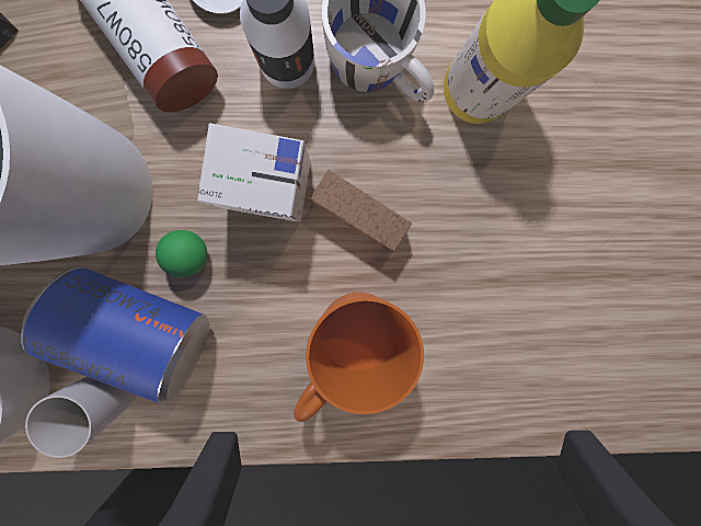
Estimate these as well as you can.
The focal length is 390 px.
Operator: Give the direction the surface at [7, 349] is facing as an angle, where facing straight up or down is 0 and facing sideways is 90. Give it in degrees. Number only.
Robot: 88
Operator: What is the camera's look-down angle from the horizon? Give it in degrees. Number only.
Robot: 86
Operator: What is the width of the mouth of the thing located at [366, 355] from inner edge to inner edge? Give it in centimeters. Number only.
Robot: 8.0
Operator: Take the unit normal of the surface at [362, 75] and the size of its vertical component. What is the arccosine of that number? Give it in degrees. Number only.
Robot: 88
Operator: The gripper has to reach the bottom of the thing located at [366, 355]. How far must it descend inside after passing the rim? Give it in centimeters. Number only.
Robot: 6.9
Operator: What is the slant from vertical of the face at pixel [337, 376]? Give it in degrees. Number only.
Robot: 5
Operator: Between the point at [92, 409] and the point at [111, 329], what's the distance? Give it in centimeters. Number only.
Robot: 6.3
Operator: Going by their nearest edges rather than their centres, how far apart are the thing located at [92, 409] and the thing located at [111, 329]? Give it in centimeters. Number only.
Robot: 0.6
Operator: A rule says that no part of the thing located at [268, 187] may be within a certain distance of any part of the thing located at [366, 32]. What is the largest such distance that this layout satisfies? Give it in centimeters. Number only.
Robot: 6.8
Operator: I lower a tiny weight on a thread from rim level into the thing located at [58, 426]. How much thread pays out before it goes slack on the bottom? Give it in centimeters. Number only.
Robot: 6.9
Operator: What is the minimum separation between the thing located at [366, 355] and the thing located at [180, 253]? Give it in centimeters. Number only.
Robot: 10.7
